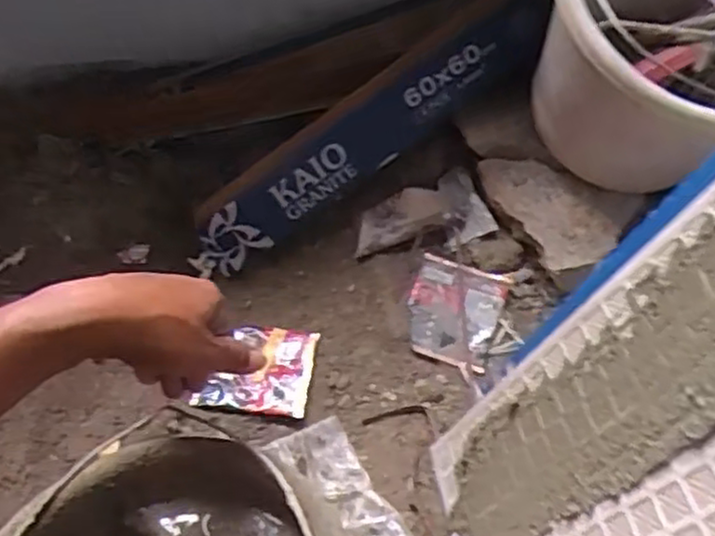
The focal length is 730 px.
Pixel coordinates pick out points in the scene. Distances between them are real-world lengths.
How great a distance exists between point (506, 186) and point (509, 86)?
111 mm

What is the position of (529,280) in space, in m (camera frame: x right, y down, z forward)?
(0.179, 0.013, 0.764)

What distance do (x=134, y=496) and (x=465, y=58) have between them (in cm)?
52.7

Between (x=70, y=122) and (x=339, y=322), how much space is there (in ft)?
1.323

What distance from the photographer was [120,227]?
2.817 feet

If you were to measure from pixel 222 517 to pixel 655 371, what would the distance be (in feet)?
1.001

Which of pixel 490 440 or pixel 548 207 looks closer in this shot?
pixel 490 440

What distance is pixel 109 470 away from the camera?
507 millimetres

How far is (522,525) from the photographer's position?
0.543 meters

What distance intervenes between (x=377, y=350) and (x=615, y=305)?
295mm

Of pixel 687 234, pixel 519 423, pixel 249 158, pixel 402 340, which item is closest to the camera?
pixel 687 234

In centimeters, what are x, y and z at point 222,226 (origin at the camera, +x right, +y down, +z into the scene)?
(-13.9, -4.3, 75.6)

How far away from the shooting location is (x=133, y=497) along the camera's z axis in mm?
513

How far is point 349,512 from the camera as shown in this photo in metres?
0.638

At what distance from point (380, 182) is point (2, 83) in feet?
1.434

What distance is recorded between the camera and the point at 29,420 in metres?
0.693

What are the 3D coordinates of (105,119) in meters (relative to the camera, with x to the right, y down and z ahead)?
(-0.288, -0.170, 0.839)

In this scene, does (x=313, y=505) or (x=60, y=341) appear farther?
(x=313, y=505)

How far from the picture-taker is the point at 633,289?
18.38 inches

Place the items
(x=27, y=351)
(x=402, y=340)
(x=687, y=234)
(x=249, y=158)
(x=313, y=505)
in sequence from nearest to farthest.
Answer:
(x=27, y=351) → (x=687, y=234) → (x=313, y=505) → (x=402, y=340) → (x=249, y=158)

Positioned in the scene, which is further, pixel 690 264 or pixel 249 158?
pixel 249 158

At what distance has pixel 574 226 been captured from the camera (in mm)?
743

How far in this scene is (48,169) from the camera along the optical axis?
2.891 ft
